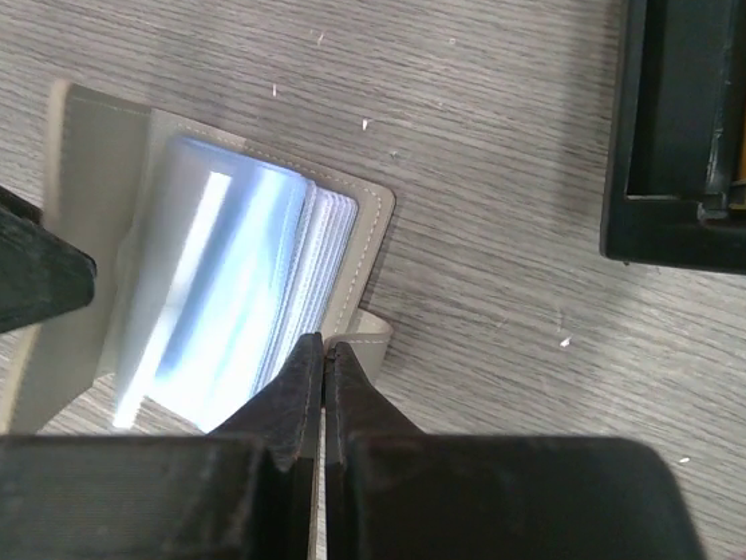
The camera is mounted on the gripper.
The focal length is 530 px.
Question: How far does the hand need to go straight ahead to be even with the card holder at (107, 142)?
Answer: 5.7 cm

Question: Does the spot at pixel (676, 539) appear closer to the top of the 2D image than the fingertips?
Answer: no

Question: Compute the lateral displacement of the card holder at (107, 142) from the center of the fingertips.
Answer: 6.8 cm to the left

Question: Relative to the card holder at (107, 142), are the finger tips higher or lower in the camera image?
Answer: lower

